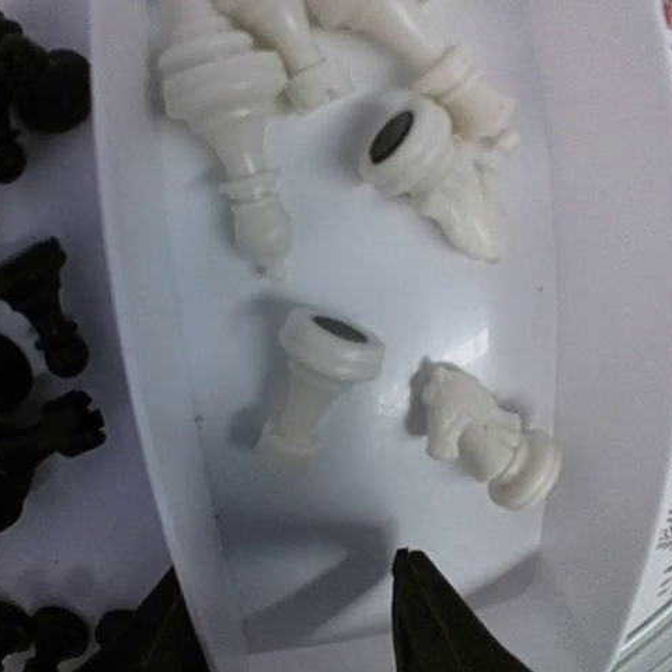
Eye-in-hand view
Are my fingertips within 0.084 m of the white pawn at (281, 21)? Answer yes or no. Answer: no
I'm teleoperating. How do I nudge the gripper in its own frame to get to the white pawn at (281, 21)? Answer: left: 0.004 m, then up: 0.105 m, then forward: 0.025 m
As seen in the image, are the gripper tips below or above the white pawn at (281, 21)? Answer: below
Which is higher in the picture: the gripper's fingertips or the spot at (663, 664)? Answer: the gripper's fingertips
